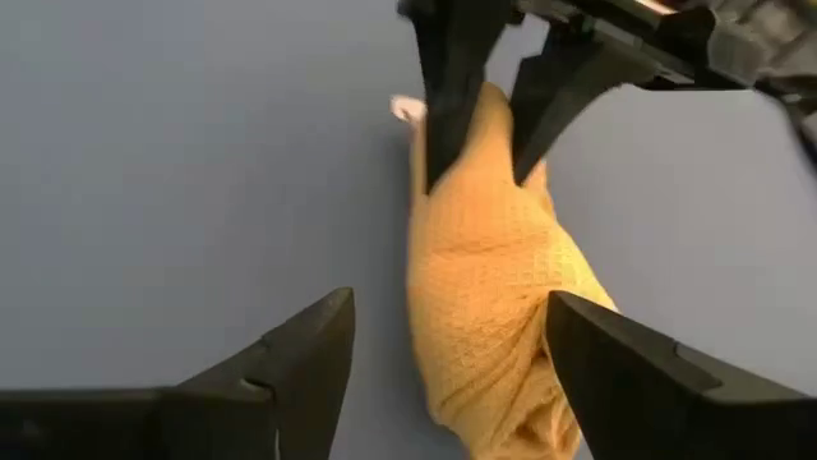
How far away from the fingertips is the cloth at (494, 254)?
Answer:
1.1 inches
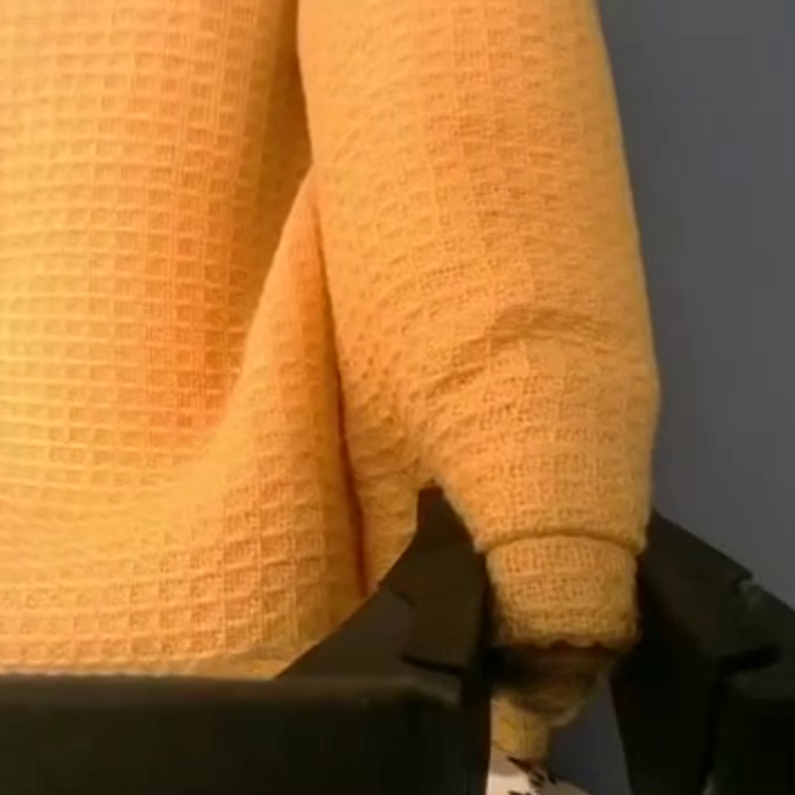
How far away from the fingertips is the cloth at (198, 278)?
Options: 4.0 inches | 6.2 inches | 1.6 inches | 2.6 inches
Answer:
2.6 inches
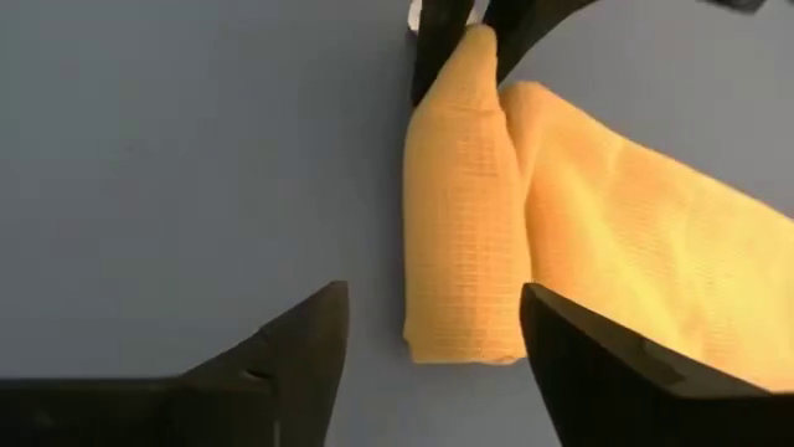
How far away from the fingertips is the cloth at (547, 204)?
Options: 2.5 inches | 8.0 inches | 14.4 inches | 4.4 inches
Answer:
4.4 inches
